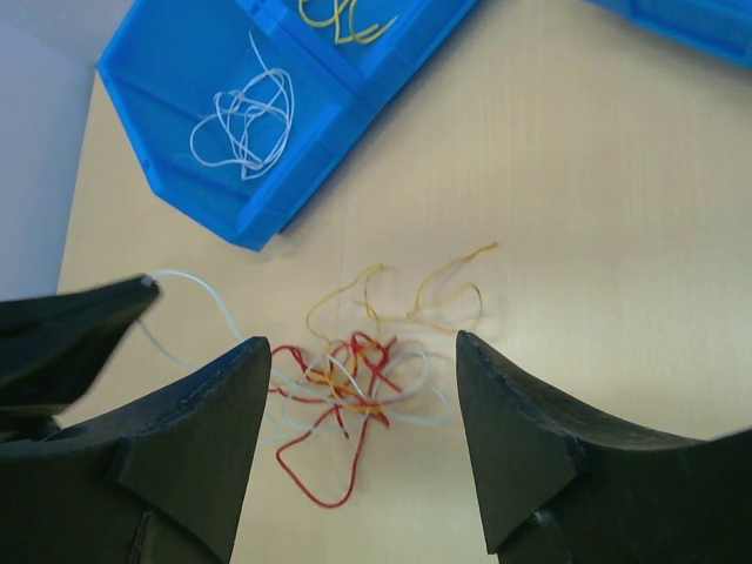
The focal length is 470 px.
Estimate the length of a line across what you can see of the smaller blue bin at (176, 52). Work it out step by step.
Actual size: about 14.7 cm
Edge pixels: (150, 186), (281, 29)
Apparent size = sqrt((281 - 150)^2 + (186 - 29)^2) = 204 px
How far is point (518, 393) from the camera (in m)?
0.093
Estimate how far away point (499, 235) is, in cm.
30.9
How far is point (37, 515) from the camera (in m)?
0.053
